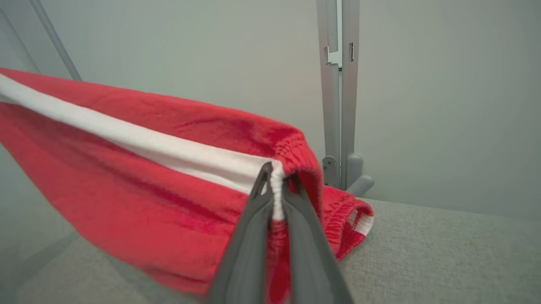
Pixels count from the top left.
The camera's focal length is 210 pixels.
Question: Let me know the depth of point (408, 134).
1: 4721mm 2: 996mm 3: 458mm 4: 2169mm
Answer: 3

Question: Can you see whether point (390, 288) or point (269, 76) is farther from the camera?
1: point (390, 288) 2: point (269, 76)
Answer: 2

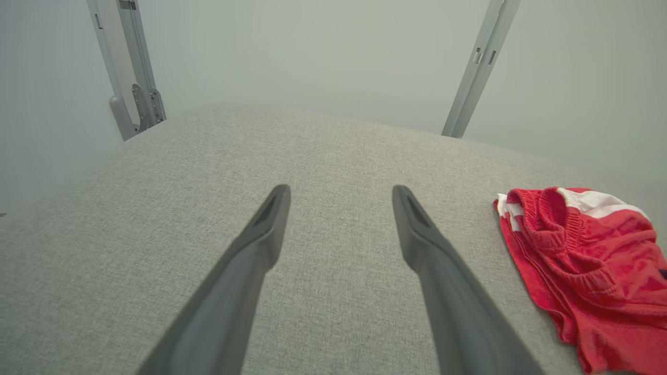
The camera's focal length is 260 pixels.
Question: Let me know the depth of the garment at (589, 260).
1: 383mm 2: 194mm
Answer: 2

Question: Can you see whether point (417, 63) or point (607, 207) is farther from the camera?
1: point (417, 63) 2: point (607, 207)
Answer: 1

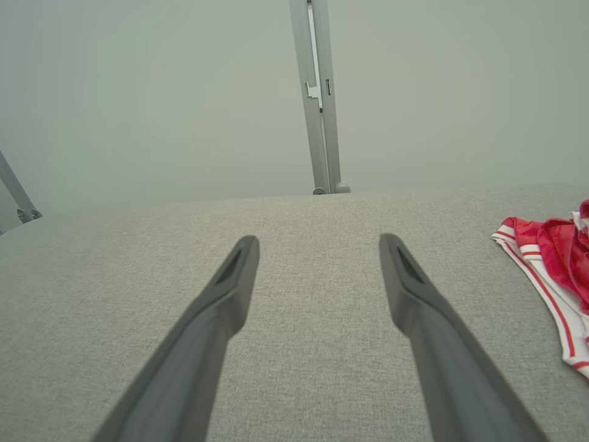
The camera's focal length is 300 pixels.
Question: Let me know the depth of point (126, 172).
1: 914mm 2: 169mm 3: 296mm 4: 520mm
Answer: 1

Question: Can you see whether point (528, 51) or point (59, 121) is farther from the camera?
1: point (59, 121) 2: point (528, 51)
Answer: 1

